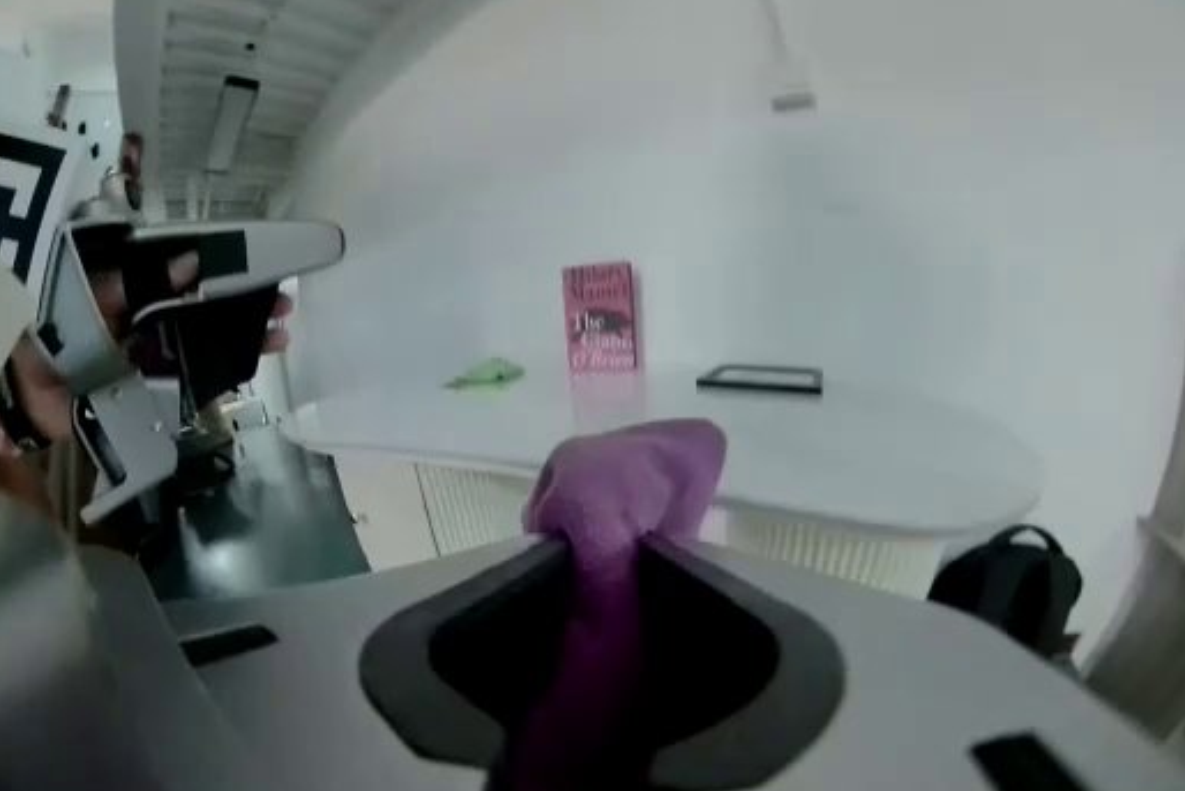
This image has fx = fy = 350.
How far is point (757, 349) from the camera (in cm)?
67.2
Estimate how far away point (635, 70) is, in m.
0.686
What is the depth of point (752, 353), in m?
0.677
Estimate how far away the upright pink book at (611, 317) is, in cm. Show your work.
Physical size: about 16.3 cm
Endpoints: (566, 320), (637, 316)
Size in the image = sqrt((637 - 566)^2 + (320 - 316)^2) = 71 px
Depth = focal length * physical size / size in the image = 350 * 16.3 / 71 = 80.4 cm
